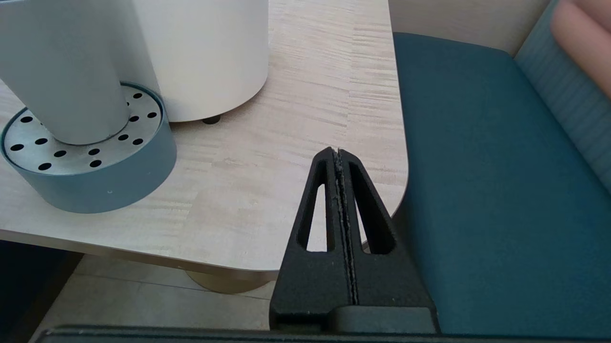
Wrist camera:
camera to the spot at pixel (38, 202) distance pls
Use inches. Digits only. 10.1
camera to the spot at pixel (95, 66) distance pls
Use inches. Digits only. 8.4
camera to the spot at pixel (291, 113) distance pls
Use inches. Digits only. 13.9
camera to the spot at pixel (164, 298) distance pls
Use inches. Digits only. 37.2
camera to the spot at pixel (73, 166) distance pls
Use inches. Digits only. 8.8
